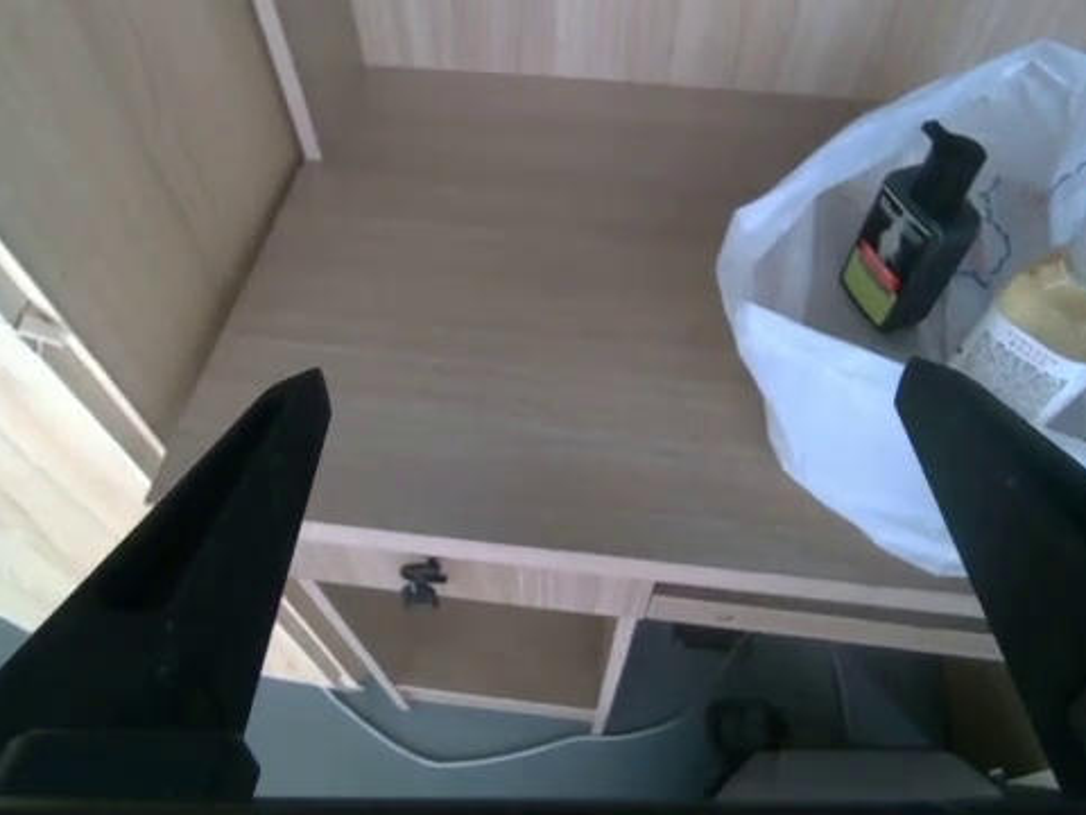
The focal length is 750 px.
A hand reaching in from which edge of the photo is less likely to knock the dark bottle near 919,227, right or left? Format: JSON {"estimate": "left"}
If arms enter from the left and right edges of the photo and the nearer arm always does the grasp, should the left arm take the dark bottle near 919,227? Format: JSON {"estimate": "no"}
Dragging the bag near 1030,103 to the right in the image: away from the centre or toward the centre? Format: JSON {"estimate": "away from the centre"}
